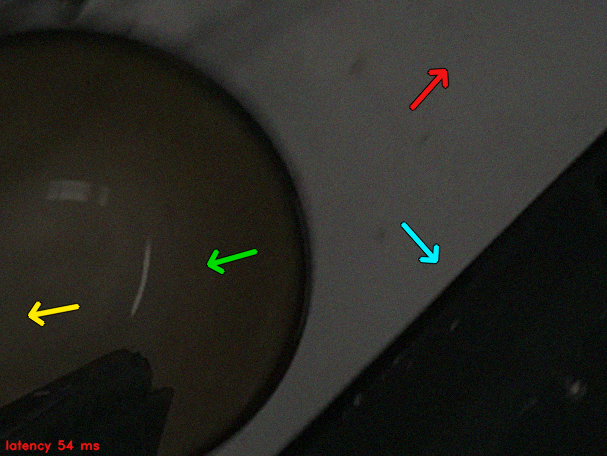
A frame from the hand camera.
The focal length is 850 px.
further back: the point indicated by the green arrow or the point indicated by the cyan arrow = the point indicated by the cyan arrow
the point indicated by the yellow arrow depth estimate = 27.0 cm
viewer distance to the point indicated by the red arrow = 37.9 cm
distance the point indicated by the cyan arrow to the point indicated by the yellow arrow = 16.8 cm
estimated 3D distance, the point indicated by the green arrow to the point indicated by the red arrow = 16.0 cm
